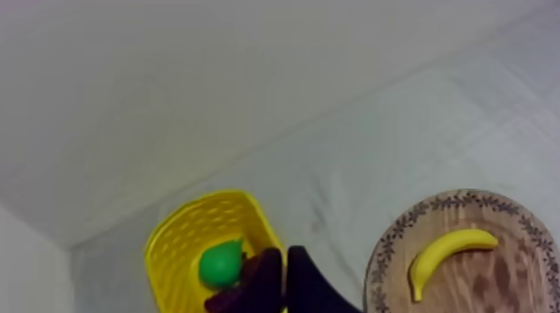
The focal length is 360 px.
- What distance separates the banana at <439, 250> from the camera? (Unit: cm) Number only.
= 47.7
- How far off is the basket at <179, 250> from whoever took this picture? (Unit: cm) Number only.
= 53.5
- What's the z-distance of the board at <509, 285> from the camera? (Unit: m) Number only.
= 0.424
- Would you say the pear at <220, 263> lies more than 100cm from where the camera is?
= No.
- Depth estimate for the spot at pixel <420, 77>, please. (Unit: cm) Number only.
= 70.9
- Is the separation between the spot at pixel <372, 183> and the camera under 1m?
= Yes.
